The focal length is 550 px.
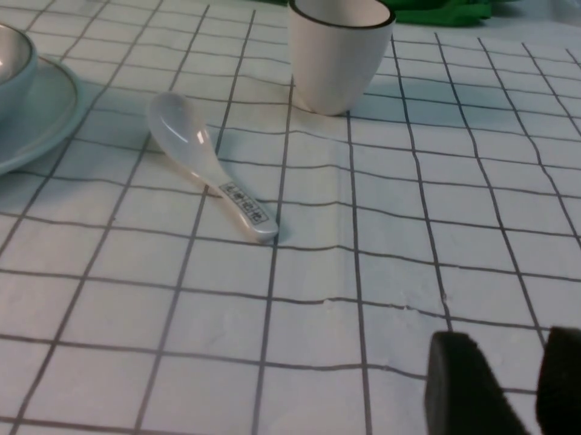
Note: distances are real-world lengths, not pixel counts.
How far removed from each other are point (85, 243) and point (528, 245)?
26.1 centimetres

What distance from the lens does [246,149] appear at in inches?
15.33

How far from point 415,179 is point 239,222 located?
13.2cm

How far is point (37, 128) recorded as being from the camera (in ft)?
1.202

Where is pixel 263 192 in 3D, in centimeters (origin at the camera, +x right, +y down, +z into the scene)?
(-1.7, -1.6, 35.3)

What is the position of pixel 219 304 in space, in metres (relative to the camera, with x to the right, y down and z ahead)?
(-0.036, 0.044, 0.280)

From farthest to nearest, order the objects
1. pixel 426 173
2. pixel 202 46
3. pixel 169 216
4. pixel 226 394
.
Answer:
pixel 202 46 > pixel 426 173 > pixel 169 216 > pixel 226 394

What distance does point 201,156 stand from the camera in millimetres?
364

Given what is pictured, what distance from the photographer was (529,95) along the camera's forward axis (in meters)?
0.494

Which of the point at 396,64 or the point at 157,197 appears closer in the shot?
the point at 157,197

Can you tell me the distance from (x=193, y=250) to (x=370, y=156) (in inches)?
6.16

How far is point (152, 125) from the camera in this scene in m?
0.363

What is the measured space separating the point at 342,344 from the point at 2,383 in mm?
151

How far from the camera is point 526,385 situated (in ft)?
0.846

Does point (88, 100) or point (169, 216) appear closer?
point (169, 216)

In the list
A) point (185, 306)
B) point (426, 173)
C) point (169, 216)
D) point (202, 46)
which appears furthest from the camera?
point (202, 46)

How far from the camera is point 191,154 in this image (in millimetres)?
363

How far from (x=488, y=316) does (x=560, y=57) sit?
1.300ft

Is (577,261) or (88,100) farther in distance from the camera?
(88,100)

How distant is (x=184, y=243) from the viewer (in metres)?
0.311

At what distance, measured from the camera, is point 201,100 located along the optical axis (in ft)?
1.423

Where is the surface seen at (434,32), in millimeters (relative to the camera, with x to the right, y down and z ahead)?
(154, -198, 587)

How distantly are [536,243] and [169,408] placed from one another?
23.8 cm
